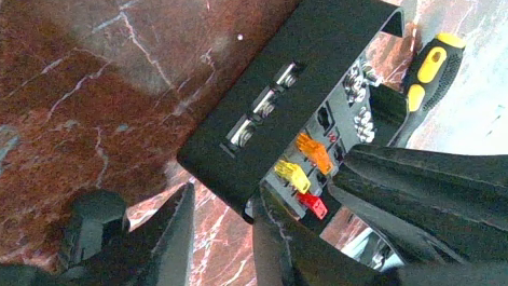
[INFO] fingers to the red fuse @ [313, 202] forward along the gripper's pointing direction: 0.8 cm
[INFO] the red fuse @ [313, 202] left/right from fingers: 4.2 cm to the right
